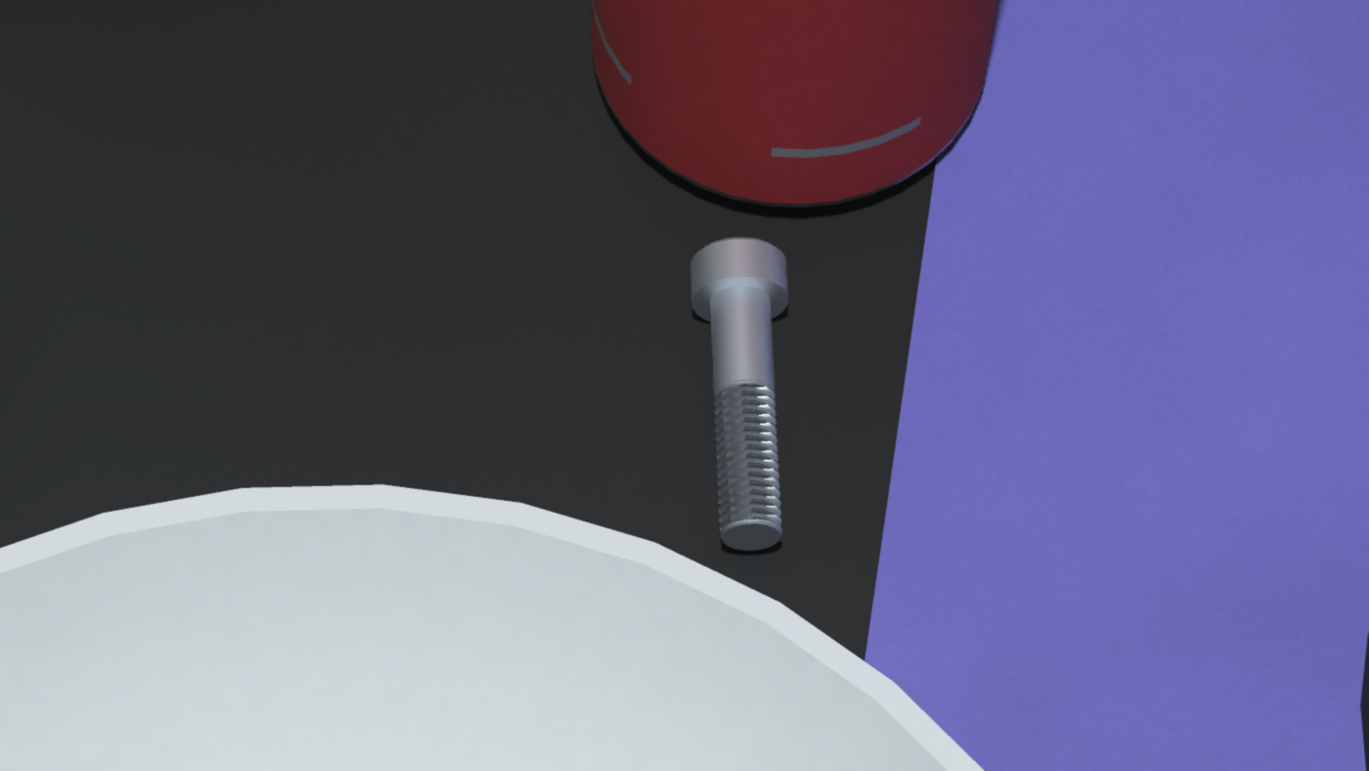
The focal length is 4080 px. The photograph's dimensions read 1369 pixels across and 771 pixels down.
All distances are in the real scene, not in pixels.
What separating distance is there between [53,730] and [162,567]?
24 mm

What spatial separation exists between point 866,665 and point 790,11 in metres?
0.086

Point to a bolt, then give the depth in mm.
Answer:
(743, 382), 512 mm

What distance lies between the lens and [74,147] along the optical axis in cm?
53.9

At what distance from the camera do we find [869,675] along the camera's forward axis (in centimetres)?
45.1

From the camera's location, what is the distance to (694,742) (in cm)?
46.6

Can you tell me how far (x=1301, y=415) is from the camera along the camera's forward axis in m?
0.522

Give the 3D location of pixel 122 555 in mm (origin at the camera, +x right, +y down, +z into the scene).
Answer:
(-63, 19, 460)

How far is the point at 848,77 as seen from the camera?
0.505 meters

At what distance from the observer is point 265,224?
53.4 cm

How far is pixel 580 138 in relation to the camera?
54.1 centimetres

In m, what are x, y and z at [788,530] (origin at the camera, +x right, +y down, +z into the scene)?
(0.013, 0.018, 0.513)

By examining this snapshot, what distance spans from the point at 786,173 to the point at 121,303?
88 millimetres

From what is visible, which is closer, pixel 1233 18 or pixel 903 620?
pixel 903 620

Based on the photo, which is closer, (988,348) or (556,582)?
(556,582)

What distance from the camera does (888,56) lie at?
1.653 feet

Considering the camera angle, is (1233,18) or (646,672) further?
(1233,18)

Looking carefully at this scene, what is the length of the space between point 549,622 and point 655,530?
5.0cm
